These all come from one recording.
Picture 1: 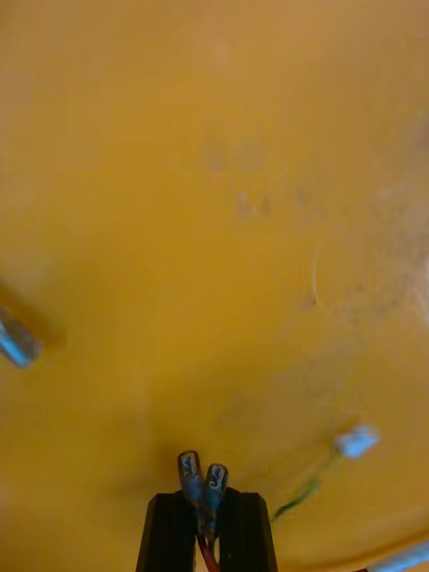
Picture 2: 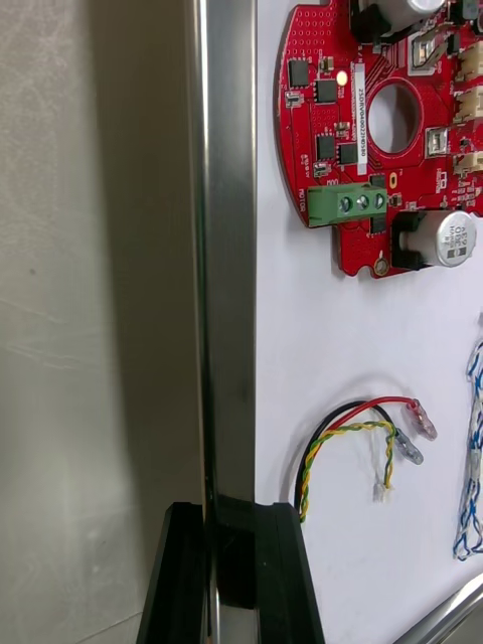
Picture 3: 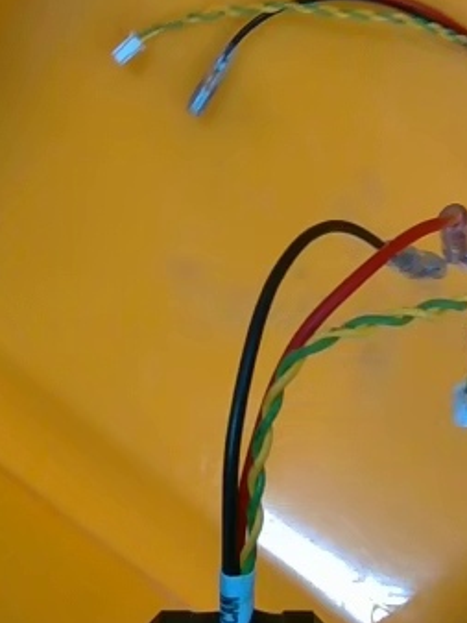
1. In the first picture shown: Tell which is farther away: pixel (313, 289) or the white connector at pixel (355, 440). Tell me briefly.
the white connector at pixel (355, 440)
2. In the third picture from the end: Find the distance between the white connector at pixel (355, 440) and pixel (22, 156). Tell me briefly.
It comes to 10.3 centimeters.
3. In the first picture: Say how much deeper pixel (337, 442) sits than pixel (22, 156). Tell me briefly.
Estimated 3.7 centimeters.
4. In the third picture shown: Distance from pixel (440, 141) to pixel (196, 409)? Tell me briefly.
Roughly 11.7 centimeters.
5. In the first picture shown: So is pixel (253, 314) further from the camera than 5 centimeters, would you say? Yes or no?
Yes
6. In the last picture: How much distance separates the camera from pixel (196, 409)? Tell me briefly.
25.0 centimeters or so.
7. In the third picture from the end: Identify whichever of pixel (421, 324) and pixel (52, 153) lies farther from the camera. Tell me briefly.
I'd go with pixel (421, 324).
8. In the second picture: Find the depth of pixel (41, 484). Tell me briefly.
9.9 centimeters from the camera.
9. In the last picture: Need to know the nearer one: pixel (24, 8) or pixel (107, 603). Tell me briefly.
It's pixel (24, 8).
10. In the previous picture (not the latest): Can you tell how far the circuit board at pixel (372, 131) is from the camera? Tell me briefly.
It's about 12.2 centimeters away.
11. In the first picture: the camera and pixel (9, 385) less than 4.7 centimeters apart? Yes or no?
No
